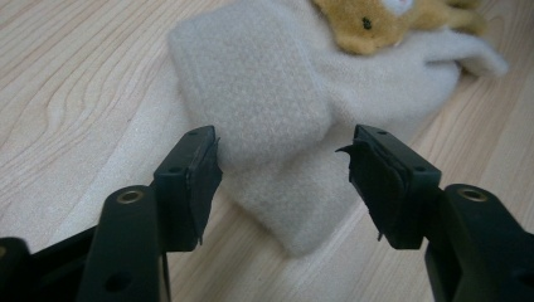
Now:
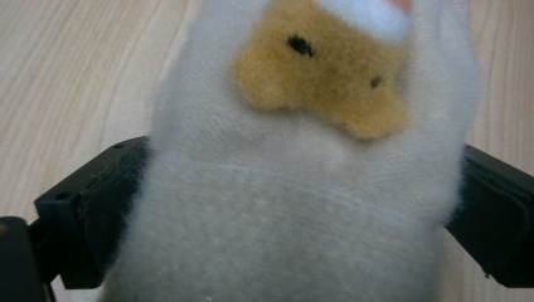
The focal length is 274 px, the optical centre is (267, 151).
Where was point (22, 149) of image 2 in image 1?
[163, 23]
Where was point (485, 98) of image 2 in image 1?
[451, 124]
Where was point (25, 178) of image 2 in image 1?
[160, 41]
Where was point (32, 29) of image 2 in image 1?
out of view
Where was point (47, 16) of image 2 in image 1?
out of view
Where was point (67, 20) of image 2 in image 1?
out of view
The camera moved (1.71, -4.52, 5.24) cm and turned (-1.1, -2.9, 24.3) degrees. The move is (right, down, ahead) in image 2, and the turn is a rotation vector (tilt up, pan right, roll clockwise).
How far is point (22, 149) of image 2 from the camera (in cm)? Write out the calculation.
Same point in image 1: (163, 23)
Lens distortion: small
Without the rotation = (163, 23) rotated by (1.1, 2.9, -24.3) degrees = (134, 70)
Shift in x = 134 - 22 = 112 px
Pixels from centre = 134 - 267 = -133 px
Depth = (focal length * move right - pixels from centre * move ahead) / shift = (274 * 1.71 - (-133) * 5.24) / 112 = (468.54 - (-696.92)) / 112 = 1165.46 / 112 = 10.4 cm
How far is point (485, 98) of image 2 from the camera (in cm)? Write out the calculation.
Same point in image 1: (451, 124)
Lens distortion: small
Without the rotation = (451, 124) rotated by (1.1, 2.9, -24.3) degrees = (442, 39)
Shift in y = 39 - 98 = -59 px
Pixels from centre = 39 - 151 = -112 px
Depth = (focal length * move down - pixels from centre * move ahead) / shift = (274 * (-4.52) - (-112) * 5.24) / (-59) = (-1238.48 - (-586.88)) / (-59) = -651.6 / (-59) = 11.0 cm
